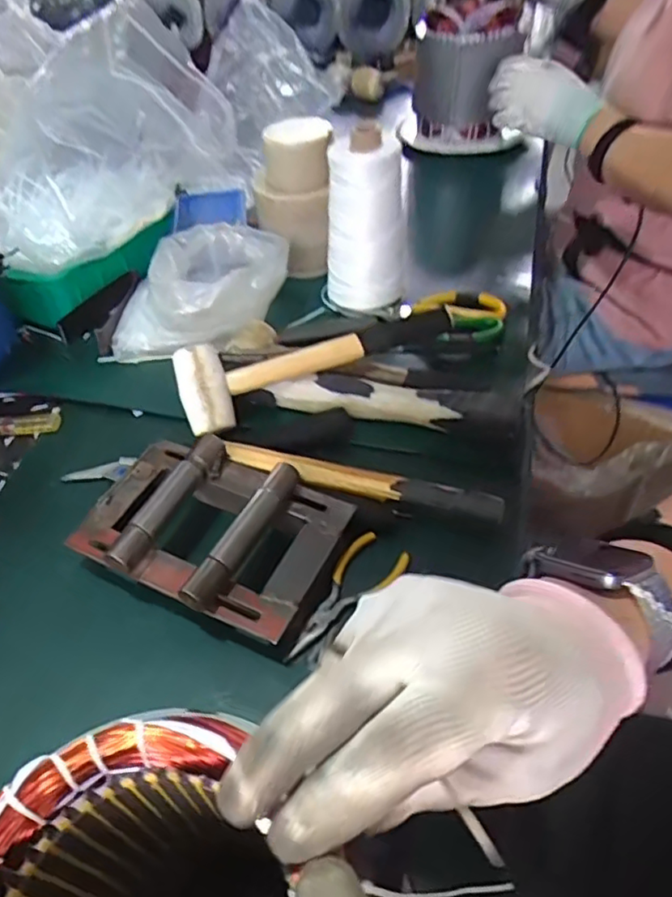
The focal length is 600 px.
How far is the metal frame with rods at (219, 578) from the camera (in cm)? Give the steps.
Edges: (111, 486), (326, 588)
True size: about 18.7 cm
Apparent size = sqrt((326 - 111)^2 + (588 - 486)^2) = 238 px
Depth = focal length * true size / apparent size = 600 * 18.7 / 238 = 47.1 cm
